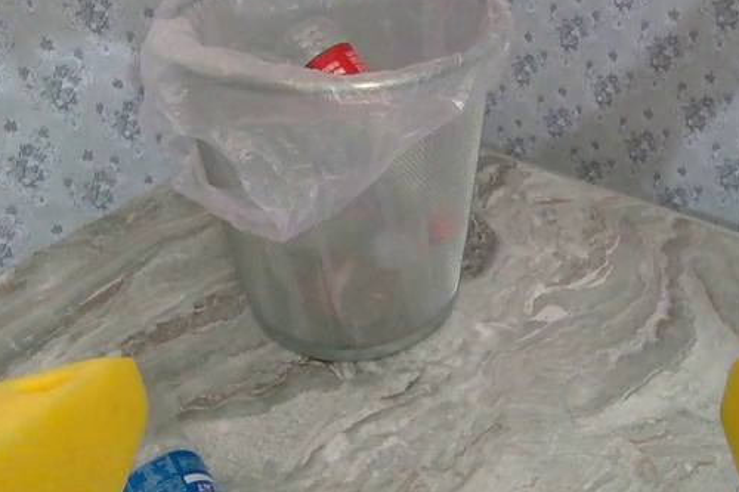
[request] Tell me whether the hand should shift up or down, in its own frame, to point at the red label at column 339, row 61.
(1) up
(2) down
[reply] 2
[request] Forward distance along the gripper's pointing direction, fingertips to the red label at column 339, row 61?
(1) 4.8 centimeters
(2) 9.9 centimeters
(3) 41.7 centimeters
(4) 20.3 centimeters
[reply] 3
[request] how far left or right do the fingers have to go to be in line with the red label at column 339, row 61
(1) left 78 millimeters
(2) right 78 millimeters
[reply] 1
